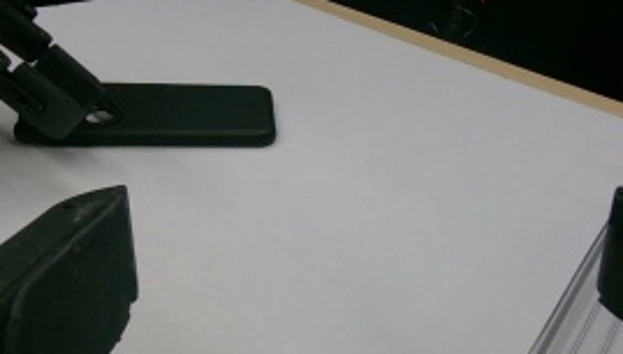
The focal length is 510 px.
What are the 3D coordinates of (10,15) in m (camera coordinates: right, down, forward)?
(-0.172, -0.093, 0.288)

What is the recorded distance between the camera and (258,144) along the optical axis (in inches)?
13.23

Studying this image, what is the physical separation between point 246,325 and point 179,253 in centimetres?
5.5

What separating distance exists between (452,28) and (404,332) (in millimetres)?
1995

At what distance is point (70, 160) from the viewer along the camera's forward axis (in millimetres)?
307

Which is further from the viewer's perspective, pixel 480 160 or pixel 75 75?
pixel 480 160

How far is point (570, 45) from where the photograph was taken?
158.4cm

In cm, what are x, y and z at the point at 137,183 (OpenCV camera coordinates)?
(-10.0, 0.4, 29.3)

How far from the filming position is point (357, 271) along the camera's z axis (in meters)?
0.246

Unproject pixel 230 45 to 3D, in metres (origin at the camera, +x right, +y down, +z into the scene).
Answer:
(-0.078, -0.127, 0.484)

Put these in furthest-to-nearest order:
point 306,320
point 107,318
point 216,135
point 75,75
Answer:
point 216,135 > point 75,75 > point 306,320 > point 107,318

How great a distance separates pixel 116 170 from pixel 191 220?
2.69 inches

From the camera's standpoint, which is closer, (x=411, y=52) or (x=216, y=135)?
(x=216, y=135)

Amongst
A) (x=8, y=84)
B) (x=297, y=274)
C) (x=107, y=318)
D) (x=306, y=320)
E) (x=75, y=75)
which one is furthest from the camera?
(x=75, y=75)

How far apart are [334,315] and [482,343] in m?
0.065

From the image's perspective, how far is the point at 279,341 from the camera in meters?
0.210

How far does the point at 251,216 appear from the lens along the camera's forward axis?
27.6 cm

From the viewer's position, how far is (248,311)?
22.2 cm

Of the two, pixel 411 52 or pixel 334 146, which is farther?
pixel 411 52

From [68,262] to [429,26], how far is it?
6.097 feet

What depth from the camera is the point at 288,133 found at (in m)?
0.354

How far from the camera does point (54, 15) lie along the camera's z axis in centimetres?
51.9

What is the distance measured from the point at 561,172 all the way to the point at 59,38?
441 millimetres
